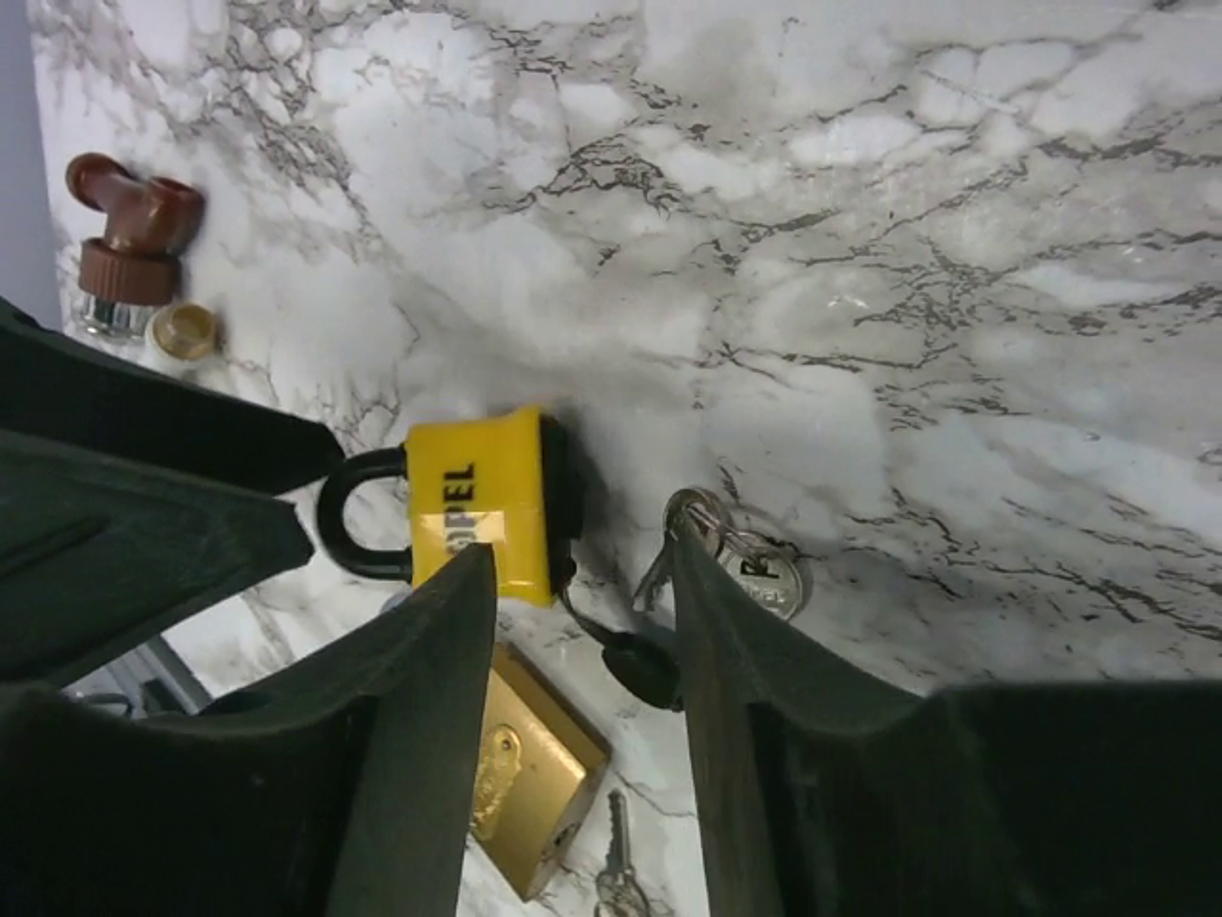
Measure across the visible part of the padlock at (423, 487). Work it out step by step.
Real size ≈ 7.1 cm
Edges: (334, 473), (583, 512)
Size in the image = √((583 − 334)² + (512 − 473)²) = 252 px
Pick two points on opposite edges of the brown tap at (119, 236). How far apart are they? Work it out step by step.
Real size ≈ 7.1 cm
Edges: (87, 327), (139, 181)
Size in the image = √((139 − 87)² + (327 − 181)²) = 155 px
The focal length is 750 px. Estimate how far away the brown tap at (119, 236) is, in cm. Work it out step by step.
Distance = focal length × real size / size in the image = 750 × 7.1 / 155 = 34.4 cm
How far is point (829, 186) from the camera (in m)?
0.144
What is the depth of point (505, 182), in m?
0.202
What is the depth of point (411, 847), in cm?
8.5
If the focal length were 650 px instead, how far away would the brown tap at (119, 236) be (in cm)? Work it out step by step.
Distance = focal length × real size / size in the image = 650 × 7.1 / 155 = 29.8 cm
